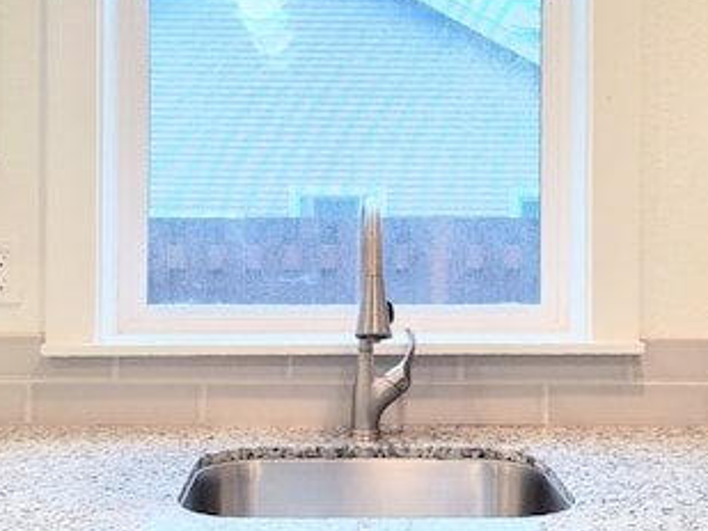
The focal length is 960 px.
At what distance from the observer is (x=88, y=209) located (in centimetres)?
160

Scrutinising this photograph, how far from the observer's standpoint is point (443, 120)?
1.75m

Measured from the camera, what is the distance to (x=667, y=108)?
165cm

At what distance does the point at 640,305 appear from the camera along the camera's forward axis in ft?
5.36

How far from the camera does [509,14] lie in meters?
1.76

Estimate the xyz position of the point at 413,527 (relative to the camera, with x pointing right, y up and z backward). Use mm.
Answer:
(64, -281, -1020)

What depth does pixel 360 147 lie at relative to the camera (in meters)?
1.75

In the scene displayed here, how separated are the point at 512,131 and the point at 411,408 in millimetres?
536

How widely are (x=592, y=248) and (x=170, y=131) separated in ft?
2.51

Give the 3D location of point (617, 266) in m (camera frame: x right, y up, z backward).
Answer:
(0.44, 0.00, -1.63)

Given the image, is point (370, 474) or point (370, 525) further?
point (370, 474)

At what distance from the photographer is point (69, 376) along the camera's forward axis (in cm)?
160

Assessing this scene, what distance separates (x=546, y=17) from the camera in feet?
5.75

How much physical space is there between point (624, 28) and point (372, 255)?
59cm

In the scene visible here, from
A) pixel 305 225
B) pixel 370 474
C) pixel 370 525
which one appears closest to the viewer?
pixel 370 525

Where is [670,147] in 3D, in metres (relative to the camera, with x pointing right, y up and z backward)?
(0.53, 0.20, -1.64)

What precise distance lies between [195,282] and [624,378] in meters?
0.76

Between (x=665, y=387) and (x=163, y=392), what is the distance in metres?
0.85

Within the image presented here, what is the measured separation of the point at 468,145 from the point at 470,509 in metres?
0.66

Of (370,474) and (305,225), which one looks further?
(305,225)

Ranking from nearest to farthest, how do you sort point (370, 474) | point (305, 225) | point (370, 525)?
point (370, 525) < point (370, 474) < point (305, 225)

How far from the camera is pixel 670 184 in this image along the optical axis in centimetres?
164
